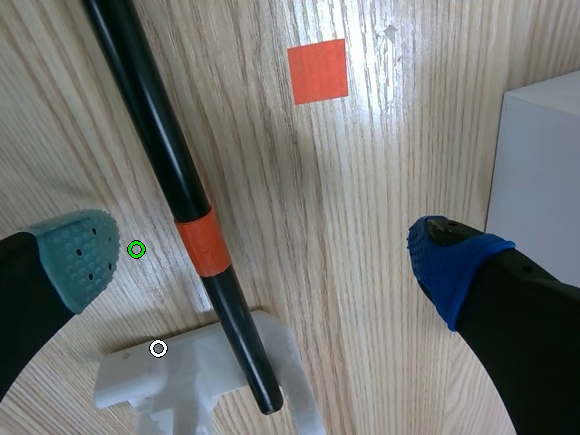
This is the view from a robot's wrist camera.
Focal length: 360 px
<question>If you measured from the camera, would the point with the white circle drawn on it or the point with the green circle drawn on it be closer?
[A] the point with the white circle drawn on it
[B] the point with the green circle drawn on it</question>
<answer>B</answer>
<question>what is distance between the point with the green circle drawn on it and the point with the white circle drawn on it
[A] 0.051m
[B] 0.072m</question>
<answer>A</answer>
